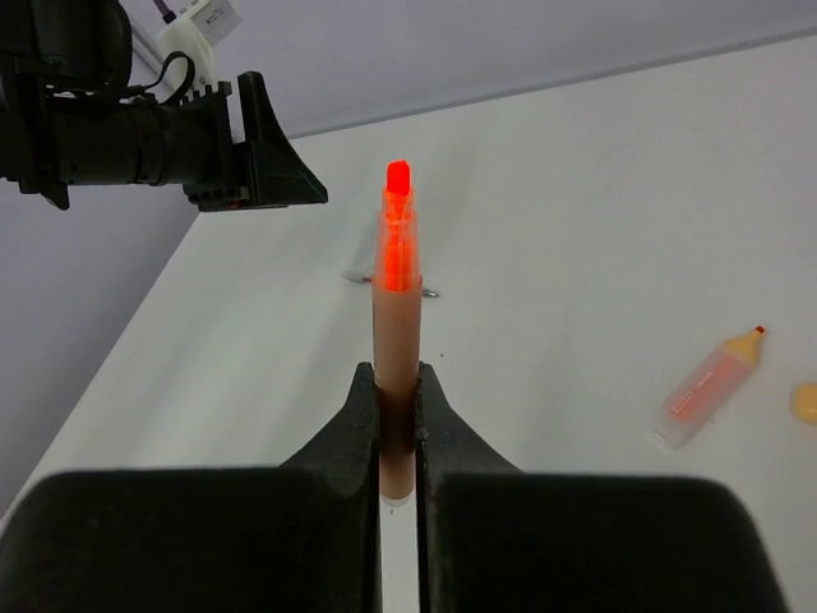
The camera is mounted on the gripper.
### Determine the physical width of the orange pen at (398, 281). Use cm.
1.0 centimeters

